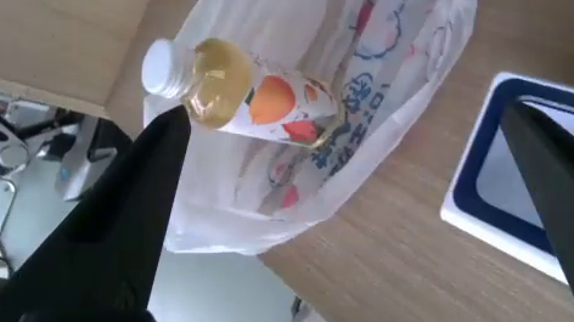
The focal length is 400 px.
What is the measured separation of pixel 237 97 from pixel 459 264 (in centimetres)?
21.0

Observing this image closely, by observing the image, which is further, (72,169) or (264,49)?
(72,169)

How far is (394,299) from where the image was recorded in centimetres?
33.2

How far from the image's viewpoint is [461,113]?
319 mm

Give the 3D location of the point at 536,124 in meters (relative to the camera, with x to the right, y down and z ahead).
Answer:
(0.065, -0.010, 0.099)

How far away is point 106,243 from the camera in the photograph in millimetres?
78

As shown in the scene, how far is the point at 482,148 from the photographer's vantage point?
9.74 inches

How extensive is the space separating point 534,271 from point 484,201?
76 mm

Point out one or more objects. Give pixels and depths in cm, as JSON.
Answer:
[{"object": "bag", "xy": [397, 29], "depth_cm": 36.3}, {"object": "scanner", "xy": [495, 182], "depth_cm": 24.1}, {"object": "bottle", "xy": [252, 96], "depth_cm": 29.3}]

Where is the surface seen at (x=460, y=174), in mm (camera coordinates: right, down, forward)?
(114, 8, 255)

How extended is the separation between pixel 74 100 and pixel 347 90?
495 mm

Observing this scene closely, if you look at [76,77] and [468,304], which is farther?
[76,77]

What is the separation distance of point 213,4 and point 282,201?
194 mm

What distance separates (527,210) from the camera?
0.229m

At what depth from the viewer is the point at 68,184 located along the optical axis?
1775mm

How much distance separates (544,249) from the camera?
0.221 meters

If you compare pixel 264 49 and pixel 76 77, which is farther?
pixel 76 77

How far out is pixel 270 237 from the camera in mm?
326
